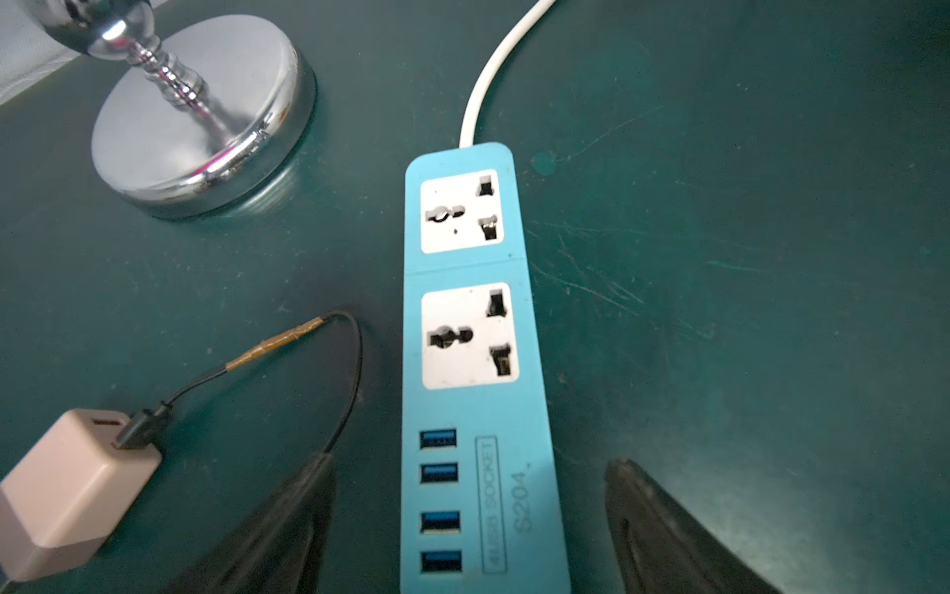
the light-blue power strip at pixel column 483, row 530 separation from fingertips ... 13 mm
